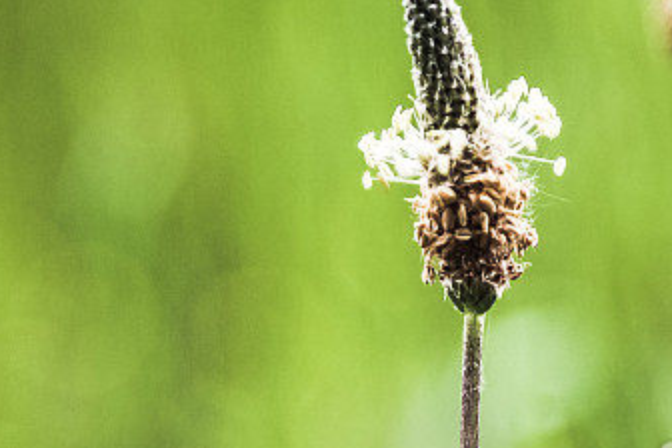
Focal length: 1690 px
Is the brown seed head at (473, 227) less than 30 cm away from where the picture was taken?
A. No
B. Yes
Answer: B
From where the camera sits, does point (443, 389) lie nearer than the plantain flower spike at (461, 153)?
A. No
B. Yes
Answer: A
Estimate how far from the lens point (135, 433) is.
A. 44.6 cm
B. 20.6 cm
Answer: B
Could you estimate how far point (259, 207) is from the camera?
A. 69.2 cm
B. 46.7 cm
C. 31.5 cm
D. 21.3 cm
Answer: D
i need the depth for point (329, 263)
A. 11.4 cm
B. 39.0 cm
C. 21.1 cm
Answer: C
